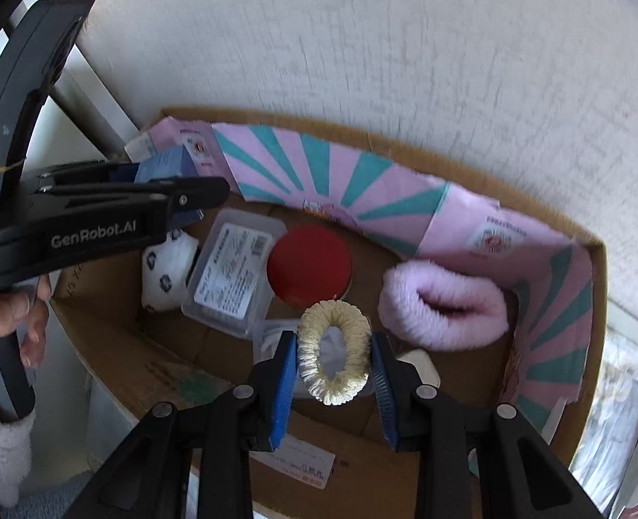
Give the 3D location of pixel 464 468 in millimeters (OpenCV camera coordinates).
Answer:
(31, 45, 39)

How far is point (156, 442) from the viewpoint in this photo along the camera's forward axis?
1.86 inches

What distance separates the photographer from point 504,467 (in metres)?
0.037

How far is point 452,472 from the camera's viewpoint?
0.039 m

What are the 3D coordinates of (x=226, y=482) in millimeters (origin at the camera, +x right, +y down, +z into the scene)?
(-20, 45, 40)

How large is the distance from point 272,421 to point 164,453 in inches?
1.23

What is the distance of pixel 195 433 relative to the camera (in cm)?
5.7

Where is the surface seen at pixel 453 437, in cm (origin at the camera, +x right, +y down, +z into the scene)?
(3.2, 4.2, 4.9)

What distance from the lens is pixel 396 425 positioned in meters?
0.062

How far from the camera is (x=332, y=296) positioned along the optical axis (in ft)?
0.518

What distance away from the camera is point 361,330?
0.117 meters

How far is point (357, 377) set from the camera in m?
0.108

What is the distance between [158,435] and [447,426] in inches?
2.89

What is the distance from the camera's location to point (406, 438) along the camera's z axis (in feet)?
0.191
